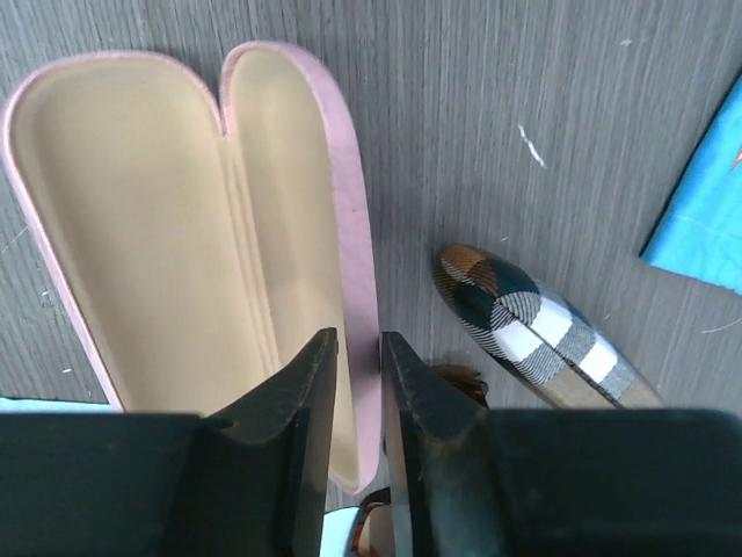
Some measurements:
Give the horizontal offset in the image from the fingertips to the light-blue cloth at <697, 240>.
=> Best guess: 17.6cm to the right.
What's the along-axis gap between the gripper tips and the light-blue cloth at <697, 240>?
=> Roughly 8.6cm ahead of the tips.
